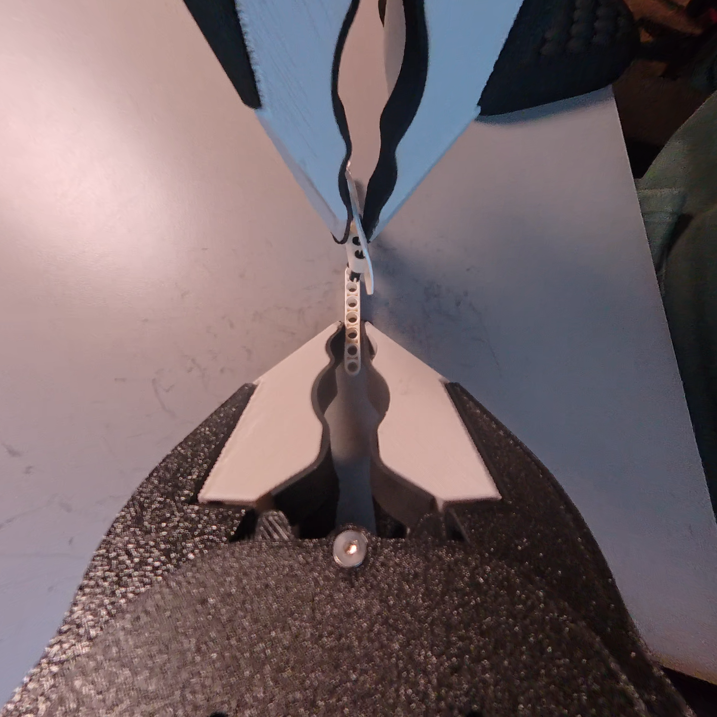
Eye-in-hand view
[request] Is it the surface at (689,91) or the surface at (688,635) that's farther from the camera?
[reply] The surface at (689,91).
[request] So is the surface at (148,438) further from the camera than 0.22 m, would you say? Write 1 for yes and 0 for no.
[reply] 0
[request] What depth does the camera see the surface at (487,366) at?
[reply] 0.163 m.
[request] Find the distance between the surface at (261,310) and the camera.
[reply] 0.151 m.
